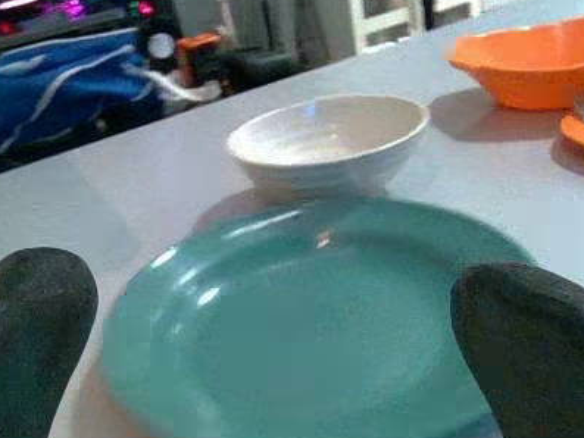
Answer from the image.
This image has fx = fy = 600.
How much distance separates the camera from the teal plate seen at (317, 329)? Reply in plain English.
Answer: The depth is 326 mm.
Does pixel (205, 108) appear deeper in the image than pixel (353, 269)? Reply YES or NO.
Answer: YES
Checking: how far is pixel (390, 366) from my camera right now? Reply in plain English.
Answer: It's roughly 292 mm from the lens.
What distance is pixel (30, 321) from the camera at? Reply in plain English.
Answer: 74 mm, roughly.
the depth at pixel (409, 271)? Reply in plain English.
Answer: It's roughly 358 mm from the lens.
